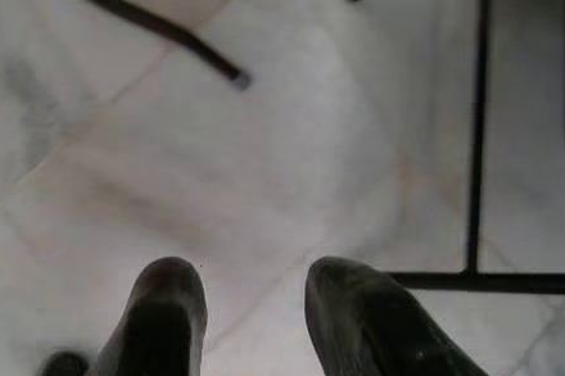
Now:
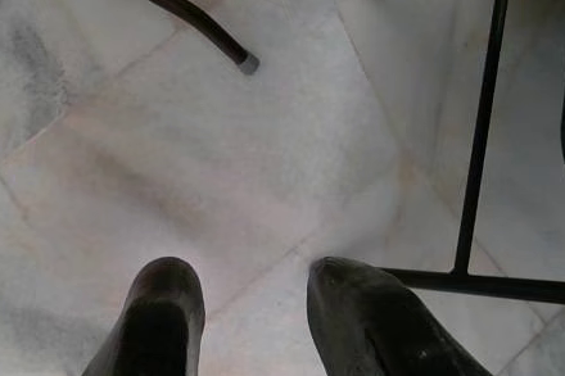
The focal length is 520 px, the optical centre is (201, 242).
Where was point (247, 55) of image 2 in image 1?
[238, 72]
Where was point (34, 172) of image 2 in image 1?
[36, 205]
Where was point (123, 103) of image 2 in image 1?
[120, 129]
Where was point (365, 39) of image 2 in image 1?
[353, 46]
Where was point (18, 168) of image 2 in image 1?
[21, 202]
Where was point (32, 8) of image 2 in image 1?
[22, 42]
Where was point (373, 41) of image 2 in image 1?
[361, 48]
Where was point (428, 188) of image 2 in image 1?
[428, 187]
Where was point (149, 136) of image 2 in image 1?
[148, 160]
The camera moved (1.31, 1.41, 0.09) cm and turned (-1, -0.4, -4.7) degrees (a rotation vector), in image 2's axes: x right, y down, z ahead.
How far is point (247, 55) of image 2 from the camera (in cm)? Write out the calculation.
Match in image 1: (238, 72)
Lens distortion: small
With the camera's turn undone = (238, 72) rotated by (1, 0.4, 4.7) degrees = (256, 66)
Shift in y = 66 − 55 = 11 px
Pixels from centre = 66 − 242 = -176 px
Depth = (focal length × move down − pixels from centre × move ahead) / shift = (520 × 1.41 − (-176) × 0.09) / 11 = (733.2 − (-15.84)) / 11 = 749.04 / 11 = 68.1 cm
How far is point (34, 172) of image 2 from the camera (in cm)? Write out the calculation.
Match in image 1: (36, 205)
Lens distortion: small
With the camera's turn undone = (36, 205) rotated by (1, 0.4, 4.7) degrees = (44, 183)
Shift in y = 183 − 172 = 11 px
Pixels from centre = 183 − 242 = -59 px
Depth = (focal length × move down − pixels from centre × move ahead) / shift = (520 × 1.41 − (-59) × 0.09) / 11 = (733.2 − (-5.31)) / 11 = 738.51 / 11 = 67.1 cm
